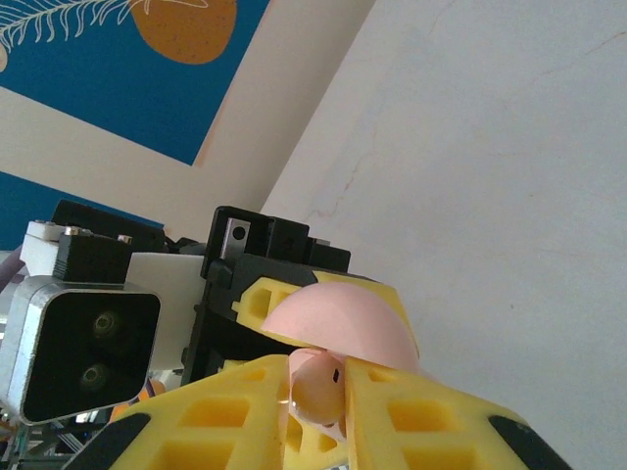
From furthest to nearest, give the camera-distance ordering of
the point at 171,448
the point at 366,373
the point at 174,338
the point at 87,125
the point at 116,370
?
the point at 87,125 → the point at 174,338 → the point at 116,370 → the point at 366,373 → the point at 171,448

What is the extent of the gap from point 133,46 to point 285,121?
266 mm

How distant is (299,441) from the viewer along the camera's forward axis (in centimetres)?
11.9

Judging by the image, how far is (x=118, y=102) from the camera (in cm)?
58.9

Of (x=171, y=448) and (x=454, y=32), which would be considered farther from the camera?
(x=454, y=32)

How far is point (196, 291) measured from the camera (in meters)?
0.18

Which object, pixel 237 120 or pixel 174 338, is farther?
pixel 237 120

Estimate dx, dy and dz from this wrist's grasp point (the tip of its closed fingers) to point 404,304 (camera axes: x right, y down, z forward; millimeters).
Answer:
(85, 31, 264)

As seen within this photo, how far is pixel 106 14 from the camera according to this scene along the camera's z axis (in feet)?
1.76

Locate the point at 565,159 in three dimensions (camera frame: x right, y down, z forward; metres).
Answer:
(0.185, -0.055, 0.278)

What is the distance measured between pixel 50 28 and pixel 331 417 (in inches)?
25.60

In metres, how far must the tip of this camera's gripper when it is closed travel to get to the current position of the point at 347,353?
0.01

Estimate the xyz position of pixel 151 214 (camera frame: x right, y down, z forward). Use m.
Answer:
(-0.287, -0.036, 0.687)

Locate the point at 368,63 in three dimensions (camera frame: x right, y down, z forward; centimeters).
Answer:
(8.2, -24.5, 54.7)

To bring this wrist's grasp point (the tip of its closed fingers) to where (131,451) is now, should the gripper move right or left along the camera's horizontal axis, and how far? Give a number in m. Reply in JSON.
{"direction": "left", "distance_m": 0.027}

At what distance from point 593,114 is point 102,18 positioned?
1.975ft

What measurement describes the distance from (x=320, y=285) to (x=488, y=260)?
24.2cm

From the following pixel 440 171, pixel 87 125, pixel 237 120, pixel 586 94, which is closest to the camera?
pixel 586 94

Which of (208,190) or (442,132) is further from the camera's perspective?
(208,190)

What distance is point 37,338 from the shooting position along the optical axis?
11.4cm

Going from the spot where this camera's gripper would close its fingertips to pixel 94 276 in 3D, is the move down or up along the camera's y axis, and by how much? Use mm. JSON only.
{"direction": "up", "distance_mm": 19}

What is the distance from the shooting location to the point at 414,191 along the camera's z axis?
0.39 m

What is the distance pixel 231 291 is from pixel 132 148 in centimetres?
56.4

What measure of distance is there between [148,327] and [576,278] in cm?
25.6

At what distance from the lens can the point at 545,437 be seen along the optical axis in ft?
0.77

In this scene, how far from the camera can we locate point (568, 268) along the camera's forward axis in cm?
25.3

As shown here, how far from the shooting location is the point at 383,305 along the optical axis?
0.317ft
